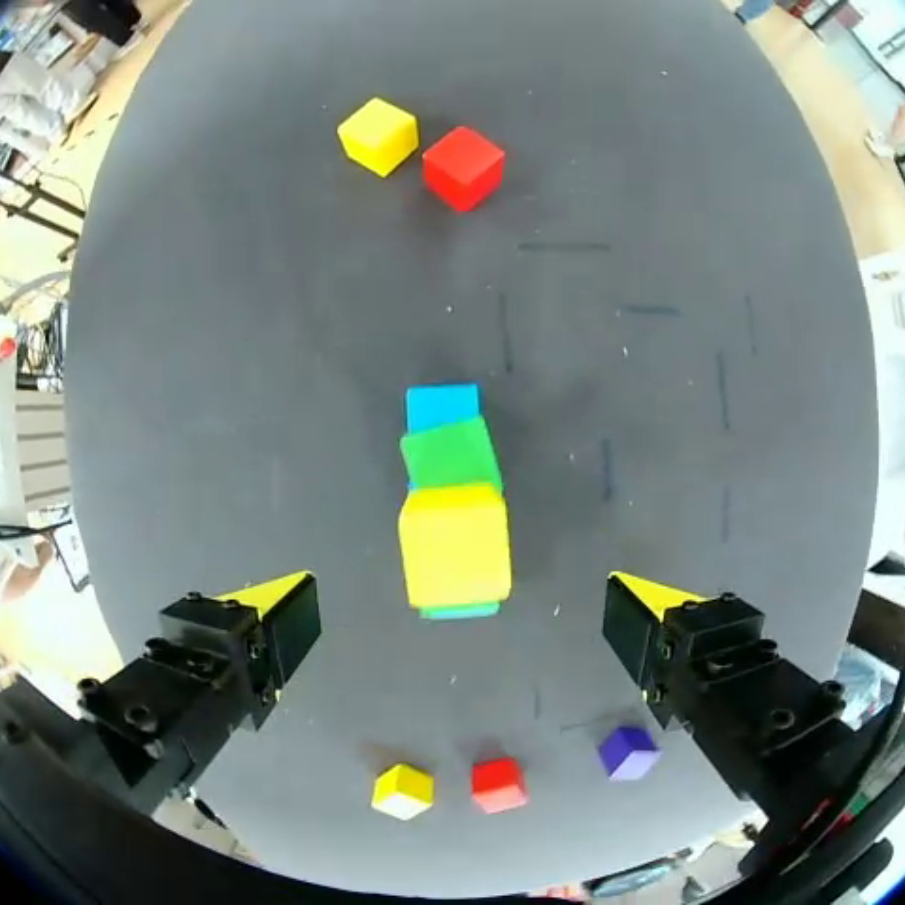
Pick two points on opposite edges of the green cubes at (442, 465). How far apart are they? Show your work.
True size ≈ 3.0 cm
Edges: (410, 475), (493, 452)
Size in pixels = sqrt((493 - 410)^2 + (475 - 452)^2) = 86 px
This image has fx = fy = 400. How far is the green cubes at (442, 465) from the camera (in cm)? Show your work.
Distance from the camera = focal length * true size / size in pixels = 400 * 3.0 / 86 = 14.0 cm
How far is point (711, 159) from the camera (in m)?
0.19
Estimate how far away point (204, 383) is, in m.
0.19
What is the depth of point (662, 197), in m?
0.19
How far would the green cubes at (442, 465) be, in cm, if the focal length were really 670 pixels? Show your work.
Distance from the camera = focal length * true size / size in pixels = 670 * 3.0 / 86 = 23.4 cm
